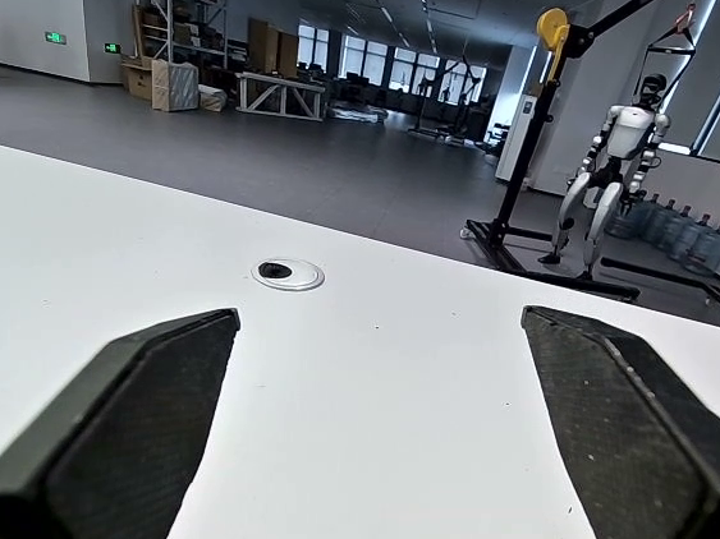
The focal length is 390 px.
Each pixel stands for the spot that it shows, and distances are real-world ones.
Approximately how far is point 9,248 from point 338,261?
0.25 m

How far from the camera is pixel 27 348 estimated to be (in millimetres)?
209

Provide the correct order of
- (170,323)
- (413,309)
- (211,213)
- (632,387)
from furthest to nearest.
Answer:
(211,213), (413,309), (170,323), (632,387)

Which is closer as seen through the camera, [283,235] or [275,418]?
[275,418]

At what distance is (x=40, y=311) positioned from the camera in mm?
238

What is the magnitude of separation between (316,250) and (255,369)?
0.18 m

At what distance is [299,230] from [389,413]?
262 millimetres

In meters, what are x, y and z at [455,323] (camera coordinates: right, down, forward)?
(0.077, 0.044, 0.305)

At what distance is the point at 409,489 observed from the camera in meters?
0.17

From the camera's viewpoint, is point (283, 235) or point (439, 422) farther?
point (283, 235)

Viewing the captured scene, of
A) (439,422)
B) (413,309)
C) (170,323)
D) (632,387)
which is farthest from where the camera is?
(413,309)

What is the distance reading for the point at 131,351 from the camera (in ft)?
0.21

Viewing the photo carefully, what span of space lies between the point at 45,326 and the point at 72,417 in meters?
0.22

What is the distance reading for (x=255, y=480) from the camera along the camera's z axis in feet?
0.53

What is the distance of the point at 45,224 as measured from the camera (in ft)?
1.12

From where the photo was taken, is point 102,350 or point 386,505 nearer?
point 102,350

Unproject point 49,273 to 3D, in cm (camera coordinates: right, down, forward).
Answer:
(-21.3, 0.4, 27.5)

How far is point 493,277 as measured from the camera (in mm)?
398

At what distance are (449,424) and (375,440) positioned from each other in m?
0.04

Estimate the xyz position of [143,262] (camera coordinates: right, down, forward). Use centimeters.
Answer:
(-16.8, -0.5, 31.0)

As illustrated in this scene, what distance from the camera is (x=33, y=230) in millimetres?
326

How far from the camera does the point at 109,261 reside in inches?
11.97
